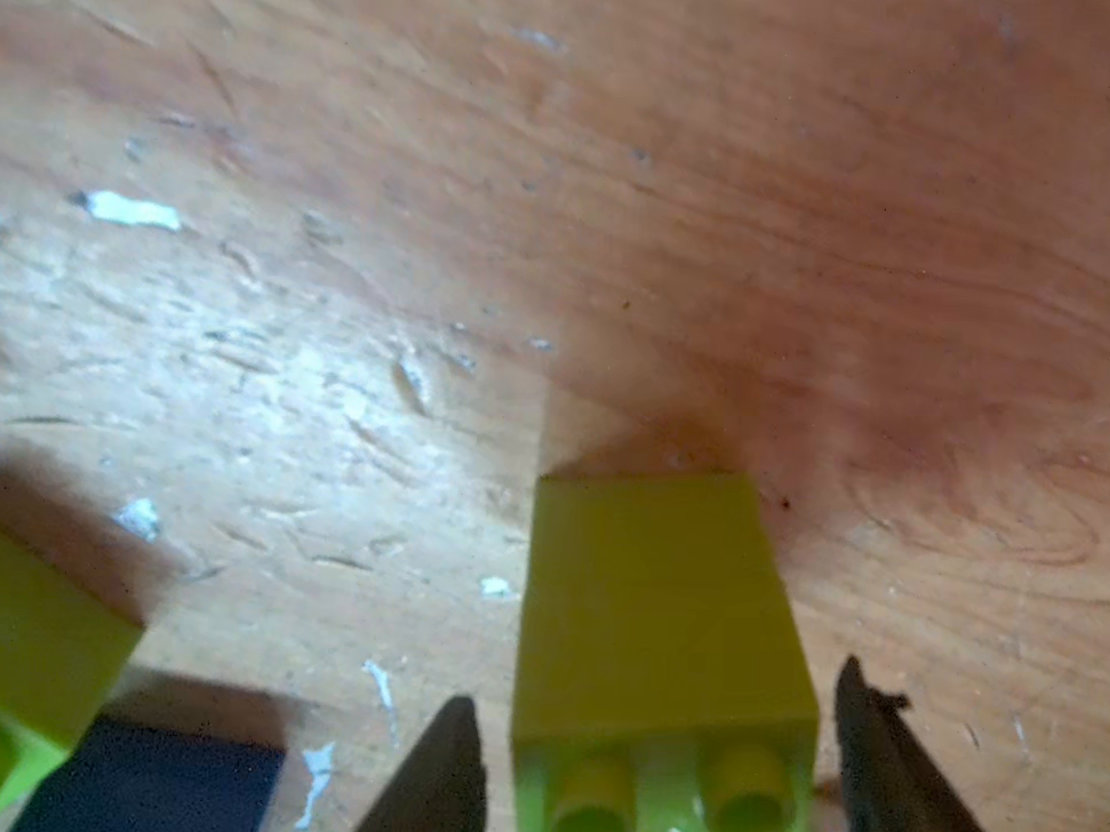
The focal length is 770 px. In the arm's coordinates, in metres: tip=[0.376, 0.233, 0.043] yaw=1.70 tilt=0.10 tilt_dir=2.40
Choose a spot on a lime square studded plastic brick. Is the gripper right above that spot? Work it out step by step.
Lime square studded plastic brick: at (665, 673)
Spot straight below the gripper: (671, 741)
Error right in the image: about -0.001 m
Error up in the image: about 0.017 m
Image right, in the arm's axes = (cos(yaw), sin(yaw)) = (cos(1.70), sin(1.70)) = (-0.129, 0.992)
Image up, in the arm's axes = (-sin(yaw), cos(yaw)) = (-0.992, -0.129)
Move = error right * image right + error up * image up = -0.001 * (-0.129, 0.992) + 0.017 * (-0.992, -0.129) = (-0.017, -0.003) m
New position = tip + move = (0.376, 0.233) + (-0.017, -0.003) = (0.359, 0.230) m
Length of the move = sqrt((-0.017)^2 + (-0.003)^2) = 0.017 m
Lined up (within 0.02 m)? 0.017 < 0.02, so yes
